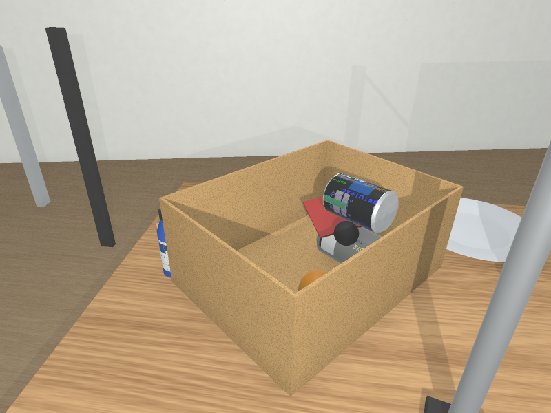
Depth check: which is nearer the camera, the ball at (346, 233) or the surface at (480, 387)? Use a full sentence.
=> Between the ball at (346, 233) and the surface at (480, 387), the one more in the foreground is the surface at (480, 387).
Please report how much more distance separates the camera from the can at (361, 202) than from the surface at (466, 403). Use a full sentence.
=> The depth of the can at (361, 202) minus the depth of the surface at (466, 403) comes out to 209 mm.
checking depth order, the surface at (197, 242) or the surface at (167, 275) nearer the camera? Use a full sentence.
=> Between the surface at (197, 242) and the surface at (167, 275), the one closer to the camera is the surface at (197, 242).
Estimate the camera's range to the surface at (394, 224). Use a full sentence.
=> Looking through the camera, the surface at (394, 224) is about 783 mm away.
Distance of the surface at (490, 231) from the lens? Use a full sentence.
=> The surface at (490, 231) has a depth from the camera of 841 mm.
